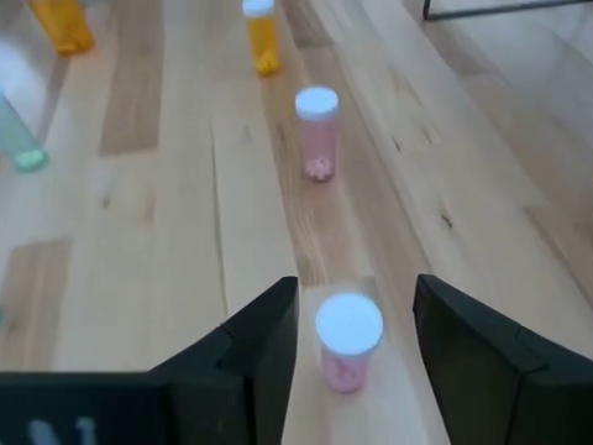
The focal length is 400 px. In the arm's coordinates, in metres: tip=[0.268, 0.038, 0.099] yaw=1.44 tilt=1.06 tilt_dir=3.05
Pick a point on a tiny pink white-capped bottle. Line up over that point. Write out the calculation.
Tiny pink white-capped bottle: pixel (346, 340)
Going straight down, the gripper lands at: (356, 409)
Gap right in the image ≈ -0.003 m
Gap up in the image ≈ 0.010 m
Image right, in the arm's axes = (cos(yaw), sin(yaw)) = (cos(1.44), sin(1.44)) = (0.130, 0.991)
Image up, in the arm's axes = (-sin(yaw), cos(yaw)) = (-0.991, 0.130)
Move = gap right × image right + gap up × image up = -0.003 × (0.130, 0.991) + 0.010 × (-0.991, 0.130) = (-0.010, -0.002) m
New position = tip + move = (0.268, 0.038) + (-0.010, -0.002) = (0.258, 0.036) m
Length of the move = √((-0.010)² + (-0.002)²) = 0.010 m
Lined up already (within 0.02 m)? 0.010 < 0.02, so yes
